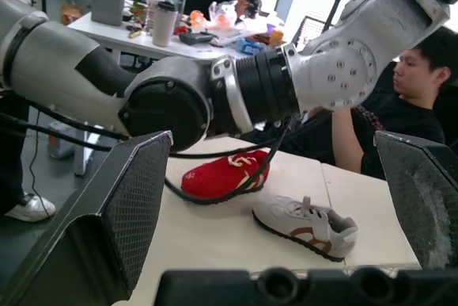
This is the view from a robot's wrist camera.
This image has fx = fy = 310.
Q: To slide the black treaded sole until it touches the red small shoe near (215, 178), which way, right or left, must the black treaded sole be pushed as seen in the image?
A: left
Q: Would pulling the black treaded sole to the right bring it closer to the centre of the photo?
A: no
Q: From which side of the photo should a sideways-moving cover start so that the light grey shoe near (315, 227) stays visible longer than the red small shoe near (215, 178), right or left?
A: left
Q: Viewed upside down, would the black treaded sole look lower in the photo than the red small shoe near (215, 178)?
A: no
